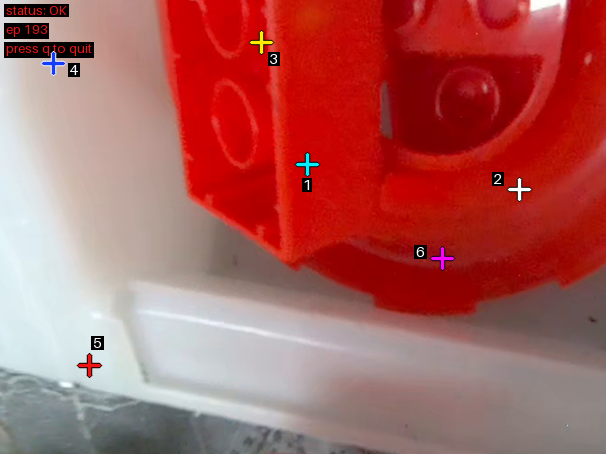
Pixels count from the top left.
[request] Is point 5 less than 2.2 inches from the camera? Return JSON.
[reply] {"estimate": false}
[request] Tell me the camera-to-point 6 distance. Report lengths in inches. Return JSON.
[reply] {"estimate_in": 4.2}
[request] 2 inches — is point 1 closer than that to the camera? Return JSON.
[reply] {"estimate": false}
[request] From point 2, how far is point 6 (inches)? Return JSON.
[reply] {"estimate_in": 0.7}
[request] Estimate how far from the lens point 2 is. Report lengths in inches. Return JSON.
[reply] {"estimate_in": 3.9}
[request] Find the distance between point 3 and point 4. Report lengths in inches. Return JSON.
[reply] {"estimate_in": 1.1}
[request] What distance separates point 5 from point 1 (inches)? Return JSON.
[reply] {"estimate_in": 2.4}
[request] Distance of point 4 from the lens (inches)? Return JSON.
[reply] {"estimate_in": 3.5}
